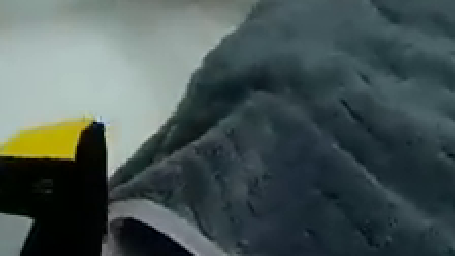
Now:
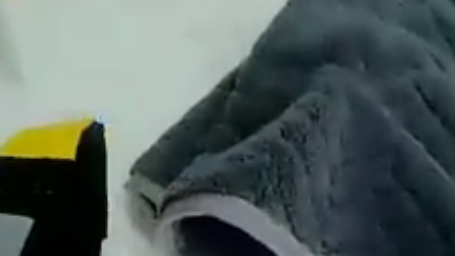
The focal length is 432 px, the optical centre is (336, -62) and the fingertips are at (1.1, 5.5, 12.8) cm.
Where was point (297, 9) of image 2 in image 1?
[230, 45]
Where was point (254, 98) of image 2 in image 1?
[190, 129]
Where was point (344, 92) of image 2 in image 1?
[267, 113]
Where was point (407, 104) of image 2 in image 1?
[334, 119]
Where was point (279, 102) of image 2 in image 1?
[206, 128]
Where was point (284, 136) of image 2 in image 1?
[197, 151]
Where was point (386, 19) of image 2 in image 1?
[316, 44]
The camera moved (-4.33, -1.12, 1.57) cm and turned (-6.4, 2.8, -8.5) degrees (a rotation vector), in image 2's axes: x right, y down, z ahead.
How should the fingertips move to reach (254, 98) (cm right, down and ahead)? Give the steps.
In image 1: (190, 129)
Lens distortion: too large to triangulate
Estimated depth ≈ 15.5 cm
Right of the camera ≈ -3.1 cm
Down from the camera ≈ 6.1 cm
From the fingertips = (right, down, depth) - fingertips = (-3.1, 6.1, 15.5) - (1.1, 5.5, 12.8) = (-4.2, 0.6, 2.7) cm
If I closed now, would that point be between the fingertips? no
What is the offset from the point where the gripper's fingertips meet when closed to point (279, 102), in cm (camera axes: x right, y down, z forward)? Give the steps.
In image 1: (206, 128)
Lens distortion: too large to triangulate
Estimated depth ≈ 15.5 cm
Right of the camera ≈ -2.2 cm
Down from the camera ≈ 6.2 cm
From the fingertips = (right, down, depth) - fingertips = (-2.2, 6.2, 15.5) - (1.1, 5.5, 12.8) = (-3.3, 0.7, 2.7) cm
If I closed now, would that point be between the fingertips? no
